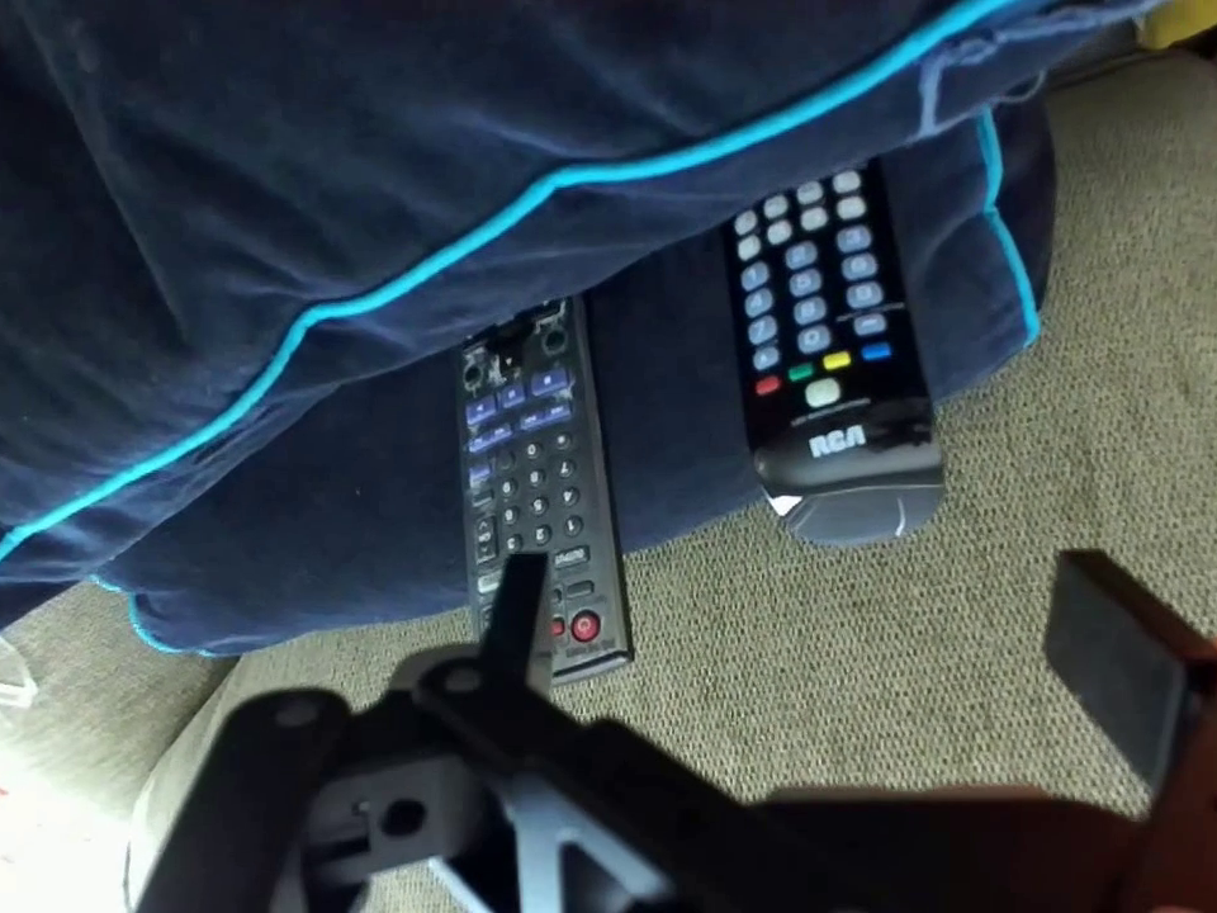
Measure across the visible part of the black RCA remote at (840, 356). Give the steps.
True size ≈ 4.5 cm
Edges: (740, 379), (916, 340)
Size in the image = √((916 − 740)² + (379 − 340)²) = 180 px
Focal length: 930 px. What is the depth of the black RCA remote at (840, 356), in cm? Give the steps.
Distance = focal length × true size ÷ size in the image = 930 × 4.5 ÷ 180 = 23.2 cm
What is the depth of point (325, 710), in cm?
10.7
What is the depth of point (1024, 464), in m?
0.375
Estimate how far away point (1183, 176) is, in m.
0.421
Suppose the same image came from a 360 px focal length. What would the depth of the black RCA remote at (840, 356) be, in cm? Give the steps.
Distance = focal length × true size ÷ size in the image = 360 × 4.5 ÷ 180 = 9.0 cm
